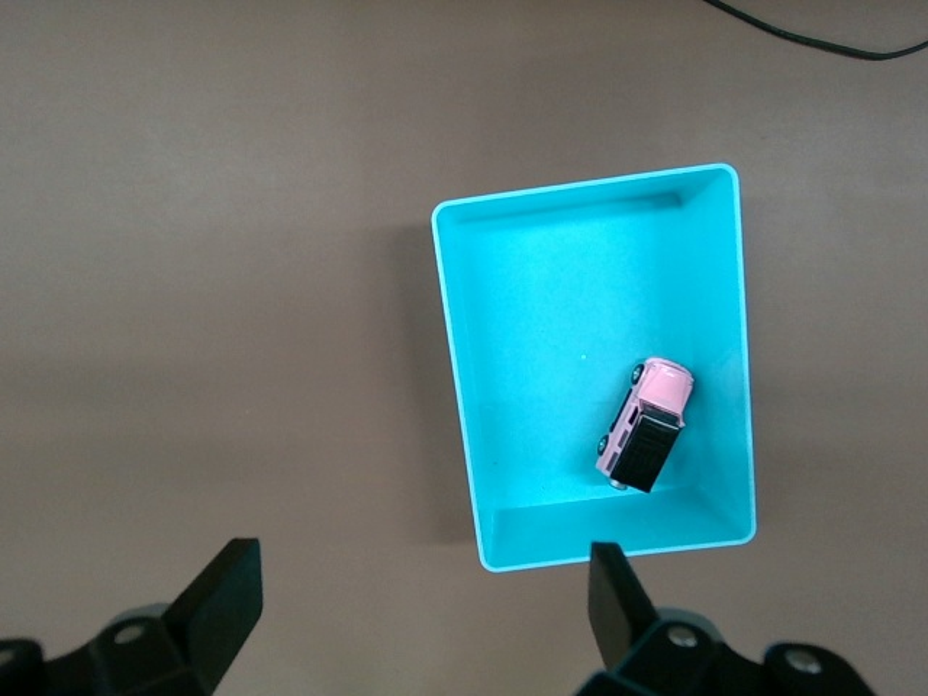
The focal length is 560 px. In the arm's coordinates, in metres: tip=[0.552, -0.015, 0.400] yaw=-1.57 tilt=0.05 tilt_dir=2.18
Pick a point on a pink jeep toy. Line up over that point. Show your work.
Pink jeep toy: pixel (643, 434)
Going straight down, the gripper lands at: (466, 360)
Gap right in the image ≈ 0.162 m
Gap up in the image ≈ -0.069 m
Image right, in the arm's axes = (cos(yaw), sin(yaw)) = (cos(-1.57), sin(-1.57)) = (0.001, -1.000)
Image up, in the arm's axes = (-sin(yaw), cos(yaw)) = (1.000, 0.001)
Move = gap right × image right + gap up × image up = 0.162 × (0.001, -1.000) + (-0.069) × (1.000, 0.001) = (-0.069, -0.162) m
Target = tip + move = (0.552, -0.015) + (-0.069, -0.162) = (0.483, -0.177) m
Distance to move = √((-0.069)² + (-0.162)²) = 0.176 m
Already lined up (within 0.02 m)? 0.176 ≥ 0.02, so no
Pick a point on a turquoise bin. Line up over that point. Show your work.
Turquoise bin: pixel (574, 282)
Going straight down, the gripper lands at: (466, 360)
Gap right in the image ≈ 0.105 m
Gap up in the image ≈ 0.069 m
Image right, in the arm's axes = (cos(yaw), sin(yaw)) = (cos(-1.57), sin(-1.57)) = (0.001, -1.000)
Image up, in the arm's axes = (-sin(yaw), cos(yaw)) = (1.000, 0.001)
Move = gap right × image right + gap up × image up = 0.105 × (0.001, -1.000) + 0.069 × (1.000, 0.001) = (0.069, -0.105) m
Target = tip + move = (0.552, -0.015) + (0.069, -0.105) = (0.621, -0.120) m
Distance to move = √(0.069² + (-0.105)²) = 0.126 m
Already lined up (within 0.02 m)? 0.126 ≥ 0.02, so no
